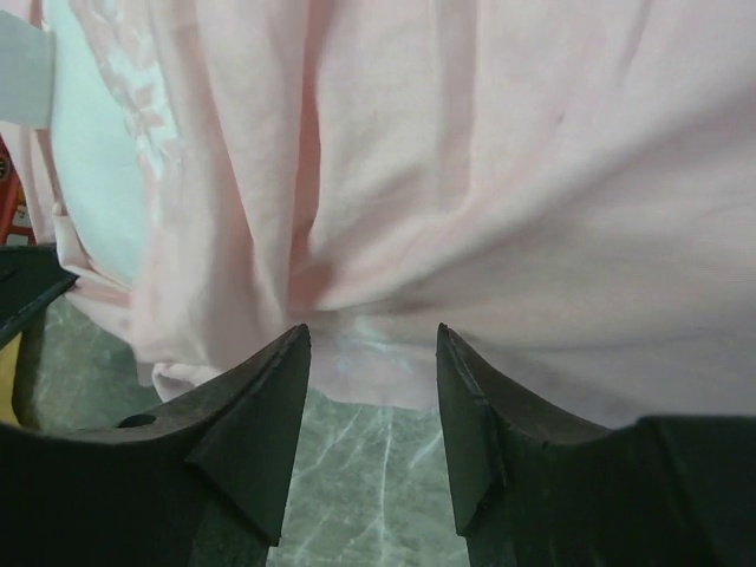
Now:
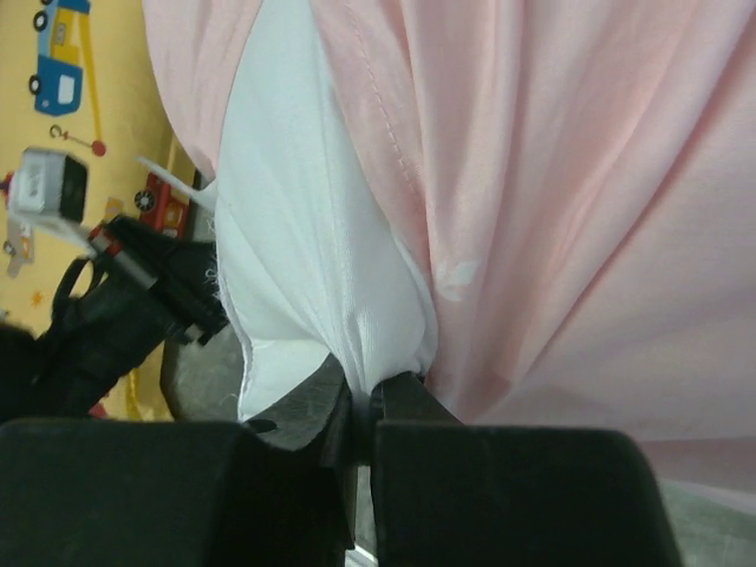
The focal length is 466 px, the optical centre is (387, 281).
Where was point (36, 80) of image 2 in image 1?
out of view
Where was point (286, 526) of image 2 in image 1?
on the gripper
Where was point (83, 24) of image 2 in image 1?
out of view
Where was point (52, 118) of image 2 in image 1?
out of view
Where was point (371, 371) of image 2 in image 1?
moved
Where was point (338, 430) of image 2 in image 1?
on the gripper
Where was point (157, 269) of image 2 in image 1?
out of view
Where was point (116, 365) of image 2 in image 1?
out of view
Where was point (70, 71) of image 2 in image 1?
out of view
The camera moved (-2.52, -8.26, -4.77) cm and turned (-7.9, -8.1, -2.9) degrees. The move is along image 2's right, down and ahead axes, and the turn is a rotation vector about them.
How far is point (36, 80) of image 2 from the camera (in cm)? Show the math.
Same point in image 1: out of view, so can't triangulate
Depth by eye ≈ 42.0 cm
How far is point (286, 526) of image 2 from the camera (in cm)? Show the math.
Same point in image 1: it moves with the camera, so can't triangulate
Depth by eye ≈ 4.9 cm
